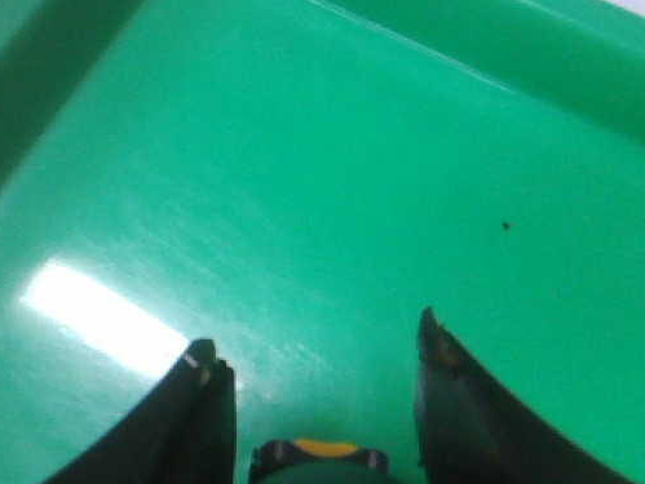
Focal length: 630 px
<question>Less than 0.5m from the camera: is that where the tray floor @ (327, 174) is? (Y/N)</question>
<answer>Y</answer>
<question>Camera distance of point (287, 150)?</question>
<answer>Maybe 0.208m.</answer>
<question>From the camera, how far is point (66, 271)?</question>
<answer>Looks like 0.192m.</answer>
